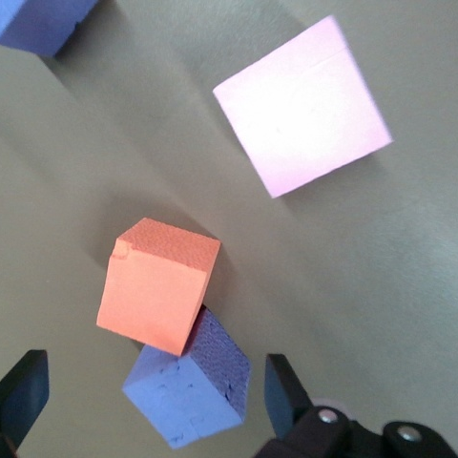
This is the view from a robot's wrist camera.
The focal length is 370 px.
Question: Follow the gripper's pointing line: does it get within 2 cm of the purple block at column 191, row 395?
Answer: no

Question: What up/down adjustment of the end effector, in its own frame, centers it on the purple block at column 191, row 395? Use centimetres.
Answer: 5 down

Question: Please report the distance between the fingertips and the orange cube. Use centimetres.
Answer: 7

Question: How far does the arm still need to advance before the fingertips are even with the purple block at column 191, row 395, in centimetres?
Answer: 7

